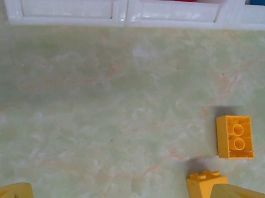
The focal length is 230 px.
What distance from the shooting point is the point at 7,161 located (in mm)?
228

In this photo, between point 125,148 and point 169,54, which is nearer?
point 125,148

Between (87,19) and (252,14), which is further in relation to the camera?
(252,14)

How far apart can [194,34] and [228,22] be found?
4.2cm

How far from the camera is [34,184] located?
0.229 metres

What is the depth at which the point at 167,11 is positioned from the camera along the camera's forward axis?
260 mm

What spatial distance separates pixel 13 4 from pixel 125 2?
4.33 inches

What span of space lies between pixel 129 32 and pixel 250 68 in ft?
0.546

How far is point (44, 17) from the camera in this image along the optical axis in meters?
0.236

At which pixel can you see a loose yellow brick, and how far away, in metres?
(235, 137), 0.268 metres

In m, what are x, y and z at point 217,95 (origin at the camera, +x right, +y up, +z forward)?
(0.105, 0.005, 0.297)

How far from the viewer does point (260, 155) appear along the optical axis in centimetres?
29.2

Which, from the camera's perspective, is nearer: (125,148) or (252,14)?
(125,148)

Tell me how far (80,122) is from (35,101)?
0.054 m

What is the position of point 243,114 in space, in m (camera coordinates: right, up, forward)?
(0.138, -0.020, 0.299)

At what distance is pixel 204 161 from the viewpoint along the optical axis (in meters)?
0.274

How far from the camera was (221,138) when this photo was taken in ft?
0.894

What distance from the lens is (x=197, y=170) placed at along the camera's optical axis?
270mm
